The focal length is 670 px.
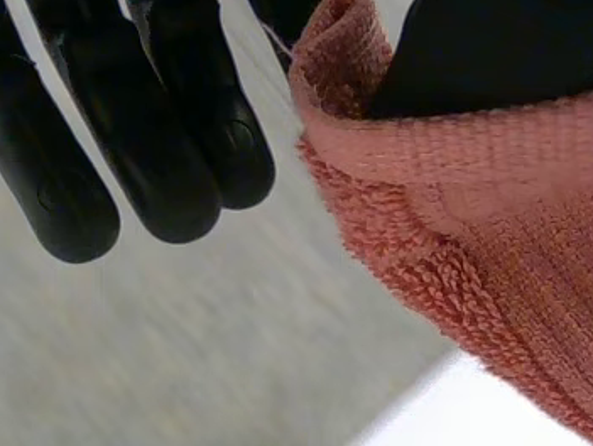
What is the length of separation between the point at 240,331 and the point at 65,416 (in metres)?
0.195

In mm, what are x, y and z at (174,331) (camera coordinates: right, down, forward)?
(-124, 111, 665)

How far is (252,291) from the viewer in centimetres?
68.1

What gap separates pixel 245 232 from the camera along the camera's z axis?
680 mm

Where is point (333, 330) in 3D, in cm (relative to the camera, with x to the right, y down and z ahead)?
(3.9, 11.3, 70.0)

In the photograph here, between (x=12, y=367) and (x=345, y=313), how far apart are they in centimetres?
34.2

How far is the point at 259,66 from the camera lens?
68.2 cm

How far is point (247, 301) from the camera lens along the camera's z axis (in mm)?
681

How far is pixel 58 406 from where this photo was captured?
641mm

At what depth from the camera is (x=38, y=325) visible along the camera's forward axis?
0.637 metres

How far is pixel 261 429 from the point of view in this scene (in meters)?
0.684

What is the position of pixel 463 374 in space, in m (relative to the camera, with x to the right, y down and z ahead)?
(0.168, 0.153, 0.674)

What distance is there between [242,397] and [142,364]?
10.9 centimetres

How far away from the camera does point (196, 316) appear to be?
2.197ft

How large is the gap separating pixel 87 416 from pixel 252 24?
0.430 m

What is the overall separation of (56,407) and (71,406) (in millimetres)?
15

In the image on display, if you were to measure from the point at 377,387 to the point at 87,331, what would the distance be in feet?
1.016

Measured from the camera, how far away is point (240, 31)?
0.677 metres
